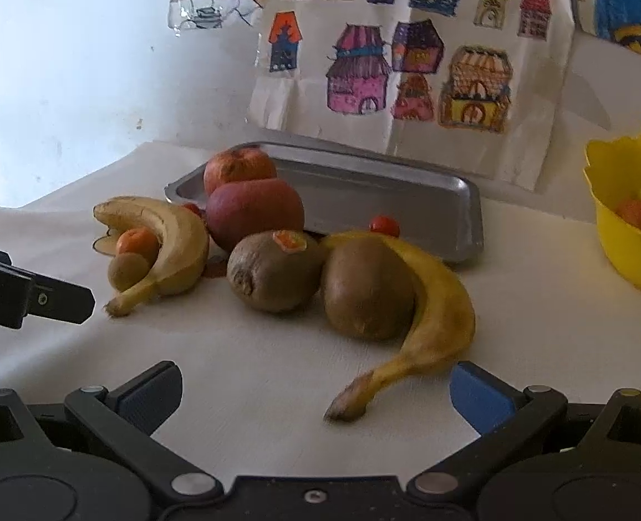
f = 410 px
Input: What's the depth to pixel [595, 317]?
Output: I'd estimate 28.0 cm.
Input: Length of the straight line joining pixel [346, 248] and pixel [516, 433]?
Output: They're about 18.8 cm apart.
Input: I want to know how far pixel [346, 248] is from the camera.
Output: The depth is 25.0 cm.
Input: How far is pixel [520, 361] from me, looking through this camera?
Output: Looks like 23.5 cm.
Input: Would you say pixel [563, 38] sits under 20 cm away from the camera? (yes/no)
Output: no
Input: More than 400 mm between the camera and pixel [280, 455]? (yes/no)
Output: no
